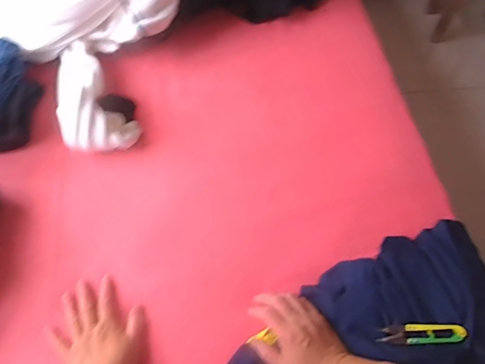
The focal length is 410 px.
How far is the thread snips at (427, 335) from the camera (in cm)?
57.2
